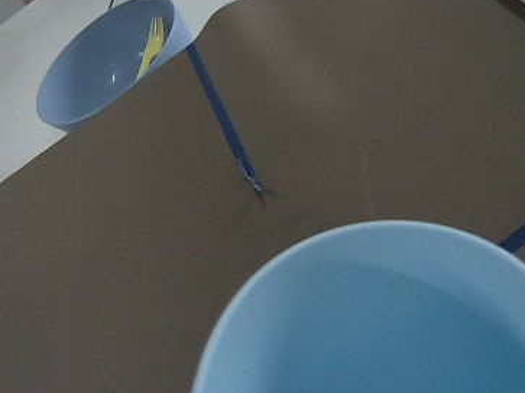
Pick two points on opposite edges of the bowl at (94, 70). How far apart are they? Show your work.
Real size ≈ 19.3 cm
Opposite edges: (37, 110), (175, 7)
Size in pixels = √((175 - 37)² + (110 - 7)²) = 172 px
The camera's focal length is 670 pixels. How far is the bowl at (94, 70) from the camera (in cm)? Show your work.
Distance from the camera = focal length · real size / size in pixels = 670 · 19.3 / 172 = 75.2 cm
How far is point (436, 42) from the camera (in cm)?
50.4
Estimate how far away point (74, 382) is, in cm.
46.4
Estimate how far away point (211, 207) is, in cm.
50.9
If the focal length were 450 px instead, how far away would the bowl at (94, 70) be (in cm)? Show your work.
Distance from the camera = focal length · real size / size in pixels = 450 · 19.3 / 172 = 50.5 cm
